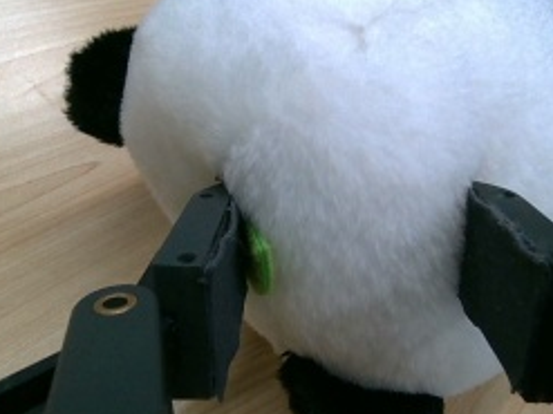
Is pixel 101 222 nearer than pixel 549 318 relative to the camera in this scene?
No

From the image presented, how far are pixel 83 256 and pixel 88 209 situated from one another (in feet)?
0.064

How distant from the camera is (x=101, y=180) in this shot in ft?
0.610

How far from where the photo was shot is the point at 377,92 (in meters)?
0.099

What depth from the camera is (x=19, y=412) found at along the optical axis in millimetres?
69

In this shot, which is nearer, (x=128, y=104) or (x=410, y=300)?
(x=410, y=300)

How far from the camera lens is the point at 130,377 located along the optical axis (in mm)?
57

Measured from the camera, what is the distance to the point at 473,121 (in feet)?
0.335

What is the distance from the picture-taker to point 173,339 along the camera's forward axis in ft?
0.245

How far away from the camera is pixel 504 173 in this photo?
0.095 metres

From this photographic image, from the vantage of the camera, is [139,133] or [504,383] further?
[504,383]

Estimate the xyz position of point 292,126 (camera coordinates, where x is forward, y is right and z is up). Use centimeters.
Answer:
(10.1, 0.3, 1.7)

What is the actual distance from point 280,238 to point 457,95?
0.161 ft

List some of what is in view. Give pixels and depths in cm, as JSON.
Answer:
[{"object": "green eye", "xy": [260, 258], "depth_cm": 9.2}]

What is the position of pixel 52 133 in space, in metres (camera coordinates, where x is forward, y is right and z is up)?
(0.195, -0.087, 0.029)

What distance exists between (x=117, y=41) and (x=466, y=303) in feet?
0.394

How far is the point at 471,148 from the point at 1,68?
0.648 feet

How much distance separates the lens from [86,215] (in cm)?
17.5
